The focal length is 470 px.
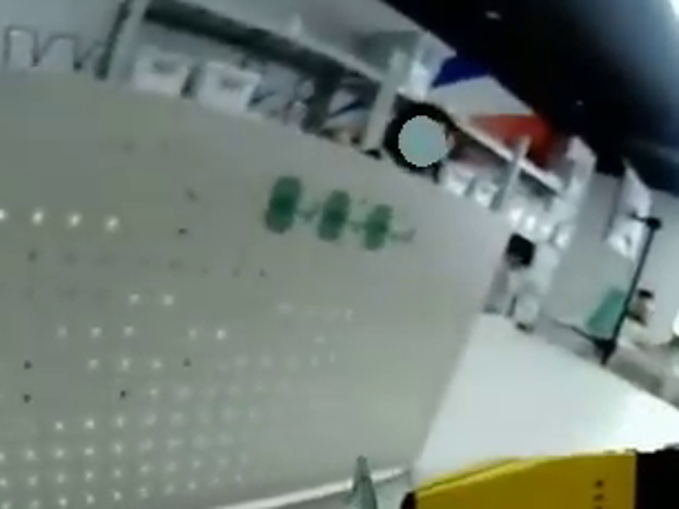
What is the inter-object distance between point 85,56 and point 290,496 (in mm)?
2642

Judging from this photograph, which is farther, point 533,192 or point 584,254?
point 584,254

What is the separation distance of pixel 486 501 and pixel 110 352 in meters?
0.300

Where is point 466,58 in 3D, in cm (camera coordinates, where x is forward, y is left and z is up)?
(398.0, -110.5, 184.0)

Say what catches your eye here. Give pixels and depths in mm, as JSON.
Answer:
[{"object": "pegboard", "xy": [90, 327], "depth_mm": 296}]

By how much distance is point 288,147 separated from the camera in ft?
1.158

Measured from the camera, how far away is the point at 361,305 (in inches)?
17.69

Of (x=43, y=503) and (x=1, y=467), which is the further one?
(x=43, y=503)

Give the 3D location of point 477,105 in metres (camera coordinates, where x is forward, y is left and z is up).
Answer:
(4.253, -1.272, 1.470)

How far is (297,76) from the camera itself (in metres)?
3.028

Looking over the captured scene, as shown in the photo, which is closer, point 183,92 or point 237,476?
point 237,476

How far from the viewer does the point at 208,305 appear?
1.151ft

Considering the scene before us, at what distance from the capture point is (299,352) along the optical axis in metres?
0.419

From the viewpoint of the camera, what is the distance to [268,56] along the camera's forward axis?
2832 mm

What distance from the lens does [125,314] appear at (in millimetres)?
312

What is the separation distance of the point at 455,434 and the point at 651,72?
12.334ft

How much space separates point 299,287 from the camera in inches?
15.70

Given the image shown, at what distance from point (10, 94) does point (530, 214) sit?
4802 mm
